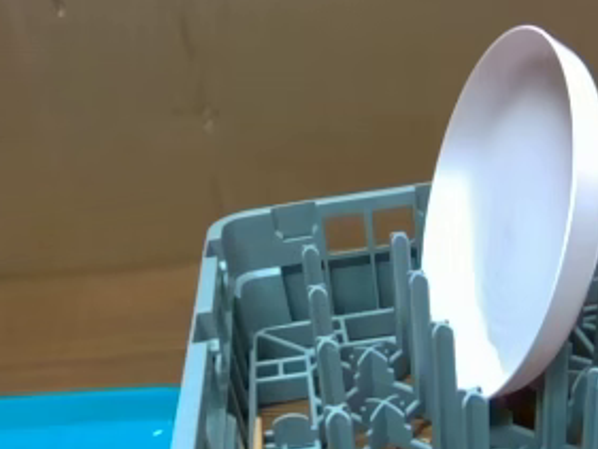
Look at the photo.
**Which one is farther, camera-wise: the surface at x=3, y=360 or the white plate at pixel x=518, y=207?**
the surface at x=3, y=360

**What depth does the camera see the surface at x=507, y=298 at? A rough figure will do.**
35 centimeters

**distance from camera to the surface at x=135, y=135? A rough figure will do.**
62 centimeters

